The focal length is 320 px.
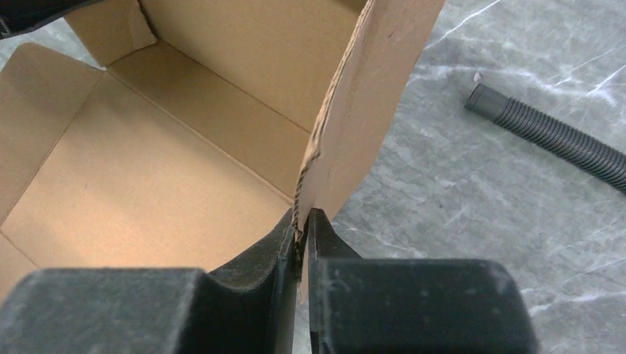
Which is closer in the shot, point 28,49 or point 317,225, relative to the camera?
point 317,225

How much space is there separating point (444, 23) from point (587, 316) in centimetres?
27.8

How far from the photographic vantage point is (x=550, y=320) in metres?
0.254

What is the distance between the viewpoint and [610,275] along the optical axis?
256mm

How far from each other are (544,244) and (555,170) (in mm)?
64

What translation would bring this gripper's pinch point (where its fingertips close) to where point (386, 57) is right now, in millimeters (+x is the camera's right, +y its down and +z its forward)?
(35, -69, -12)

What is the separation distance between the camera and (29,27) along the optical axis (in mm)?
225

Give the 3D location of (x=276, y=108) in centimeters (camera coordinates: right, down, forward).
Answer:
(-3.7, -5.8, 27.8)

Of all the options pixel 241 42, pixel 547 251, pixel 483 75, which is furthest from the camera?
pixel 483 75

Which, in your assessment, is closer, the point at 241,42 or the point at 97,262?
the point at 241,42

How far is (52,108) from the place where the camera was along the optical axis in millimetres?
288

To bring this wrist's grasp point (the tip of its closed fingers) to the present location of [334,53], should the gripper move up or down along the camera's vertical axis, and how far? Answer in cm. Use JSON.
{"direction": "up", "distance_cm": 9.4}

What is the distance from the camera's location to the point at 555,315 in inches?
9.99

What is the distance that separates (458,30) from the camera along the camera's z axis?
30.0 centimetres

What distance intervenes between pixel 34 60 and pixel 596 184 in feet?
1.602

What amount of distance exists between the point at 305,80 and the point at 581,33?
0.265m

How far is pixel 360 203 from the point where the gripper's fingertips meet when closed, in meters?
0.137

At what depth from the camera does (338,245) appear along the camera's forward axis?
95 millimetres

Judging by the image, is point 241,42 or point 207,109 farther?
point 207,109

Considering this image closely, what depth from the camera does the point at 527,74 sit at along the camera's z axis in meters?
0.288

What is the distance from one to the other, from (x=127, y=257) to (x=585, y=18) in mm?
464

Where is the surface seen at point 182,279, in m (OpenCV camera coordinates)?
(-0.014, 0.011, 0.033)

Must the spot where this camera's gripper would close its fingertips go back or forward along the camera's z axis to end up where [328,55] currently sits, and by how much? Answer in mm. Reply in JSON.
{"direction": "forward", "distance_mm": 52}

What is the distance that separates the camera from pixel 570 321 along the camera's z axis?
0.252m

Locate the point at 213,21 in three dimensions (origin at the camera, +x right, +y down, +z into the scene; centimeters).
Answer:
(-8.0, -11.8, 24.2)

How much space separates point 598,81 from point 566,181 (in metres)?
0.098

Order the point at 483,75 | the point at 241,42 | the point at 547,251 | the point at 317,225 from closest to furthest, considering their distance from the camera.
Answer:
1. the point at 317,225
2. the point at 241,42
3. the point at 547,251
4. the point at 483,75
